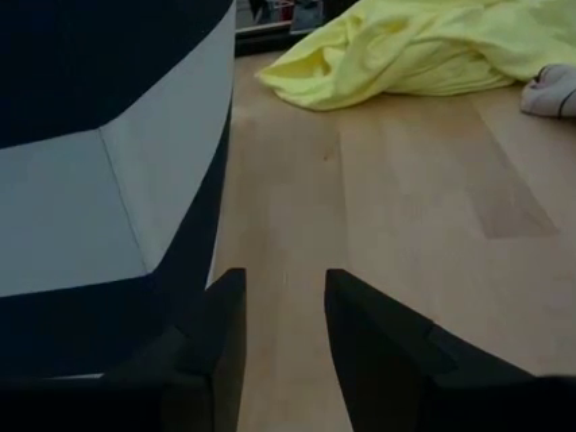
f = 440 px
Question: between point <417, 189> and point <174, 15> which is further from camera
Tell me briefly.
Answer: Point <417, 189>.

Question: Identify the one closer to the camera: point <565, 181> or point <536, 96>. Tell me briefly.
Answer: point <565, 181>

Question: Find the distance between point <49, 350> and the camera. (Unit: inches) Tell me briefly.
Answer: Depth: 8 inches.

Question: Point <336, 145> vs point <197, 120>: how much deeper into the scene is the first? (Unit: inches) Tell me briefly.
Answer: That's about 9 inches.

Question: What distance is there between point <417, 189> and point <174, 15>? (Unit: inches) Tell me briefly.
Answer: About 10 inches, straight-line.

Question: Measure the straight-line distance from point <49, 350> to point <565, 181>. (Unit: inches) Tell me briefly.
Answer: That's roughly 14 inches.

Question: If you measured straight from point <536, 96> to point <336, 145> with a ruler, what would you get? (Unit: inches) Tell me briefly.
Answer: About 7 inches.

